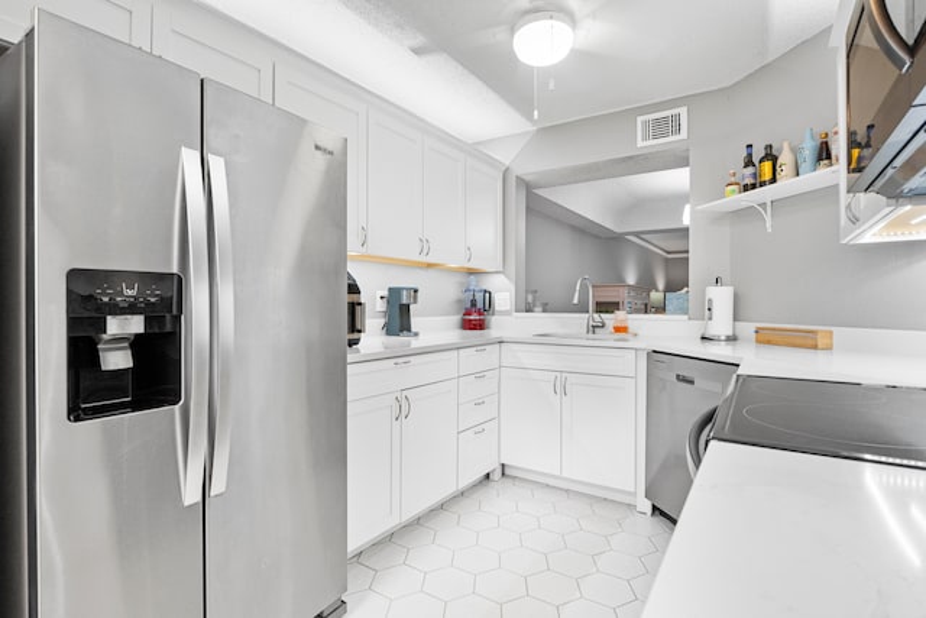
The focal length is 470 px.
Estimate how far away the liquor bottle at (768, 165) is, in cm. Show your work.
Edge pixels: (768, 143), (766, 185)
Actual size ≈ 20.5 cm
Size in the image = √((768 − 766)² + (185 − 143)²) = 42 px
Depth = focal length × actual size / size in the image = 470 × 20.5 / 42 = 229.4 cm
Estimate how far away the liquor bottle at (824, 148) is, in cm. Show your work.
Edge pixels: (824, 131), (824, 168)
Actual size ≈ 16.5 cm
Size in the image = 168 − 131 = 37 px
Depth = focal length × actual size / size in the image = 470 × 16.5 / 37 = 209.6 cm
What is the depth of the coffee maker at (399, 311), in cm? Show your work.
Edge pixels: (402, 286), (400, 336)
Actual size ≈ 28.9 cm
Size in the image = √((402 − 400)² + (336 − 286)²) = 50 px
Depth = focal length × actual size / size in the image = 470 × 28.9 / 50 = 271.7 cm
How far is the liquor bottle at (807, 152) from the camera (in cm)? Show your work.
Edge pixels: (808, 128), (807, 173)
Actual size ≈ 20.2 cm
Size in the image = √((808 − 807)² + (173 − 128)²) = 45 px
Depth = focal length × actual size / size in the image = 470 × 20.2 / 45 = 211.0 cm
